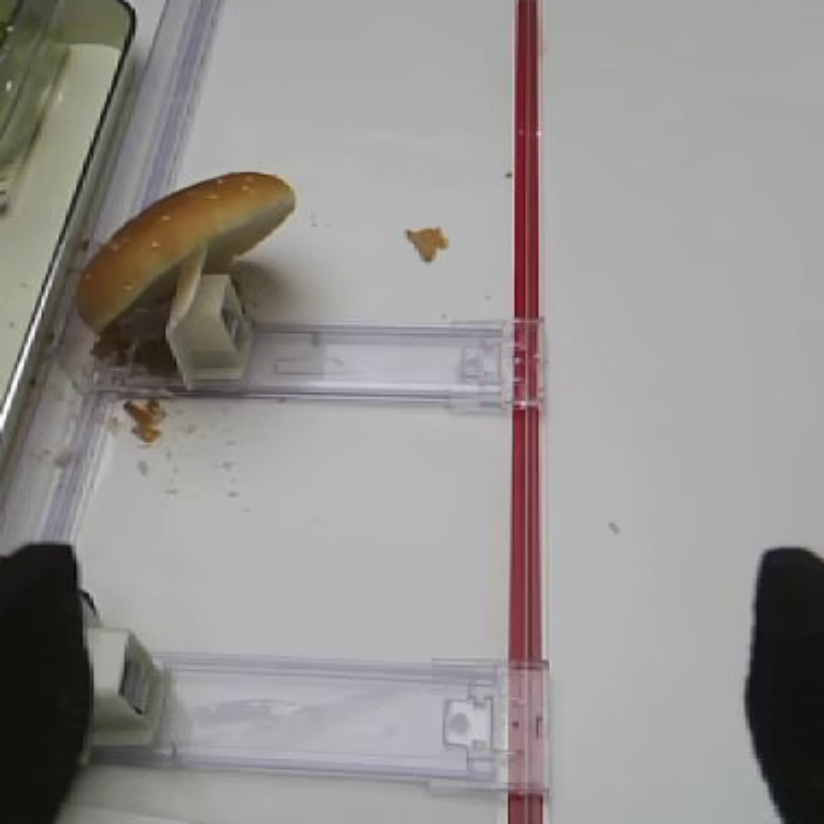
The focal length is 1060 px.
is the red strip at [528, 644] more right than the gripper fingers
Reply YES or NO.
YES
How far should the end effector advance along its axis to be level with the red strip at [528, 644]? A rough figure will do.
roughly 18 cm
